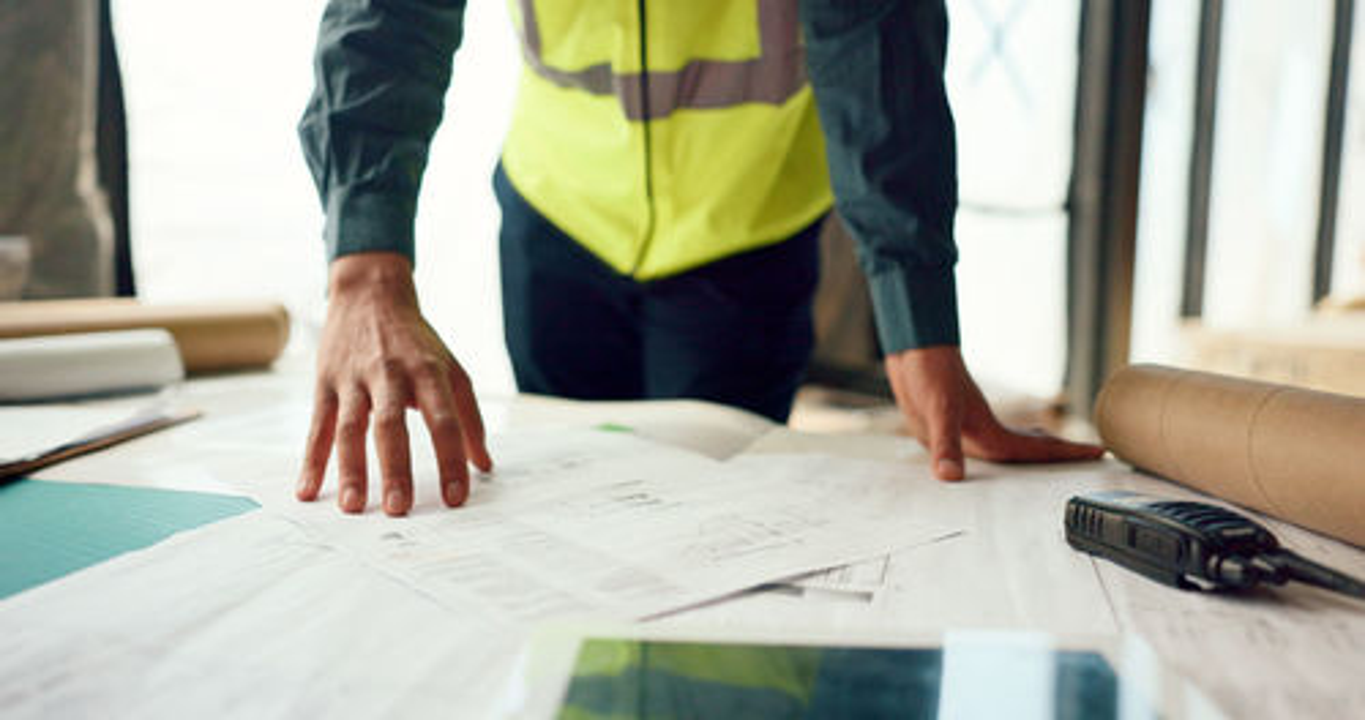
camera range to the dark trousers:
1.32 m
camera range to the spot at pixel (894, 96):
1.01 m
camera range to the spot at pixel (558, 140):
1.29 m
camera range to the spot at pixel (943, 287):
0.99 m
camera range to the spot at pixel (697, 241):
1.26 m
dist the dark trousers at (653, 320) to the spot at pixel (894, 96):
0.43 m
range the spot at pixel (943, 287) to the spot at pixel (697, 241):
0.34 m
